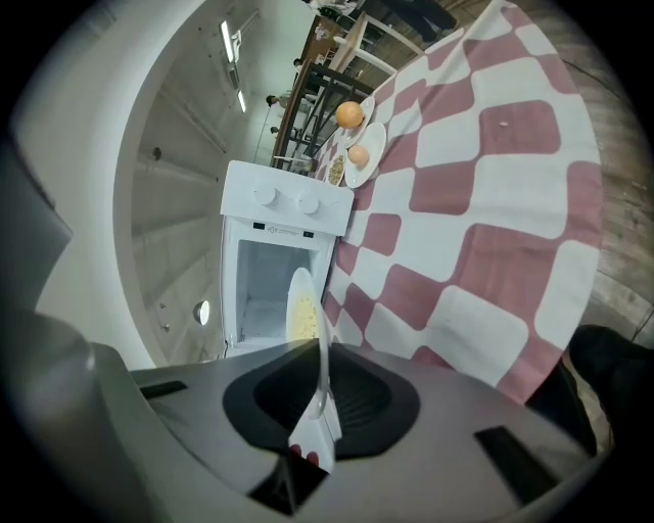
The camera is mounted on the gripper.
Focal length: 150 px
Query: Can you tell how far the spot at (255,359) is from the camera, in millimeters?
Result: 69 mm.
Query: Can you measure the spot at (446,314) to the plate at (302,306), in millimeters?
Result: 145 mm.
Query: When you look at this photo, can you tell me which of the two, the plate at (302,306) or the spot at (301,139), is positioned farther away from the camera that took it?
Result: The spot at (301,139).
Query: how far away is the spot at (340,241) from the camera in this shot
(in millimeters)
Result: 360 mm.
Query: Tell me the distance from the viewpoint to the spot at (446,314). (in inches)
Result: 5.0 in.
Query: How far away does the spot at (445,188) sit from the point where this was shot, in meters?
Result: 0.136 m.
